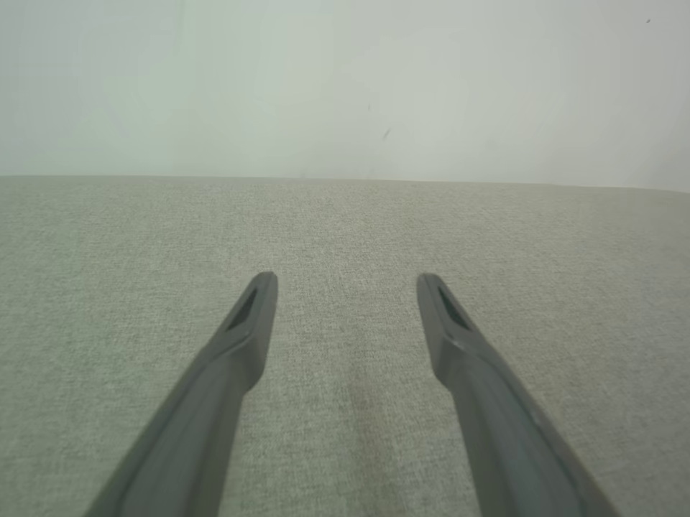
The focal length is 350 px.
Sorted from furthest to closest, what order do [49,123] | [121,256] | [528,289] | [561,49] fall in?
1. [561,49]
2. [49,123]
3. [528,289]
4. [121,256]

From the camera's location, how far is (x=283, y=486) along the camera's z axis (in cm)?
11.6

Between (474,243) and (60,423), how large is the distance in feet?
0.809

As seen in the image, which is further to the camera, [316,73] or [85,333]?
[316,73]

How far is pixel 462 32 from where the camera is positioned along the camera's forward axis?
1.485 ft

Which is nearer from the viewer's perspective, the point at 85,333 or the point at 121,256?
the point at 85,333

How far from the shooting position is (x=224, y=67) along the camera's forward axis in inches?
16.20

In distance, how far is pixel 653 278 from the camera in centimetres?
25.0

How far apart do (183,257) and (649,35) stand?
728 mm

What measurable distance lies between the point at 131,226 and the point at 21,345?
10.0 cm

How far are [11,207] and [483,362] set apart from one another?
0.316 metres

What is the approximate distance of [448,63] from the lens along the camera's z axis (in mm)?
472

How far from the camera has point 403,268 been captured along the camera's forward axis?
0.216 m

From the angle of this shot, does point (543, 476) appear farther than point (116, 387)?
No

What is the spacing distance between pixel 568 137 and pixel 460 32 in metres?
0.280

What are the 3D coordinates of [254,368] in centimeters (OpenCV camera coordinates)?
(-2.2, 2.7, 8.5)

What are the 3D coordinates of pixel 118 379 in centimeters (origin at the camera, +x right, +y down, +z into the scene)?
(-9.1, 4.9, 13.6)

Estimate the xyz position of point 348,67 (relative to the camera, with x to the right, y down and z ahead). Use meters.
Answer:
(0.004, -0.248, 0.445)

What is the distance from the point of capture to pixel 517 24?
0.461 metres

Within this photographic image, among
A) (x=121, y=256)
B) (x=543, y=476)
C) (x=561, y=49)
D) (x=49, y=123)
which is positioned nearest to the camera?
(x=543, y=476)

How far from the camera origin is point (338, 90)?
45.9cm

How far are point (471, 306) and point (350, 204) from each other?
5.18 inches

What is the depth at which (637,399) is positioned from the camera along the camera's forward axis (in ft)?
0.541
